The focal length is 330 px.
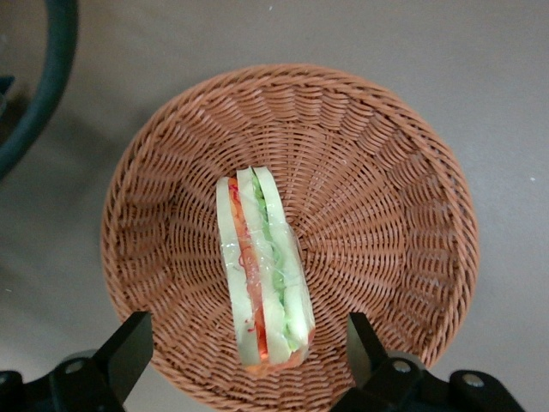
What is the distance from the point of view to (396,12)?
0.888 ft

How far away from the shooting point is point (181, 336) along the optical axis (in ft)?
0.997

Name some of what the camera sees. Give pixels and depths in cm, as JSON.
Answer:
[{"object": "sandwich", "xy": [262, 270], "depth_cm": 22.1}, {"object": "basket", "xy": [386, 172], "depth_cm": 28.2}]

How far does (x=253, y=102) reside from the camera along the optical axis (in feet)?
0.843

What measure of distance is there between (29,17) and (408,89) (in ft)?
1.100

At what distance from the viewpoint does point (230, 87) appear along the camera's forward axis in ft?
0.791

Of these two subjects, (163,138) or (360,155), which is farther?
(360,155)

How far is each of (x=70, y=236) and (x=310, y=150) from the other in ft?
0.814

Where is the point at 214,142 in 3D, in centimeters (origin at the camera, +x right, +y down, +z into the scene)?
(-5.4, -5.9, 28.9)

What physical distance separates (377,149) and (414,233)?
7.8 centimetres

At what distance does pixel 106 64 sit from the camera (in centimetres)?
29.5

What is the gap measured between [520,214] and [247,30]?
286mm

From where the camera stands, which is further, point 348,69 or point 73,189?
point 73,189

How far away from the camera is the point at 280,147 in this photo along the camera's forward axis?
0.282 m

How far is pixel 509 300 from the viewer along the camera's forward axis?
30.5 centimetres

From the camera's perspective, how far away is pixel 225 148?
0.949 ft

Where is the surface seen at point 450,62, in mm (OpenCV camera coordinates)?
(144, -123, 274)

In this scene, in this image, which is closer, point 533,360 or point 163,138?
point 163,138
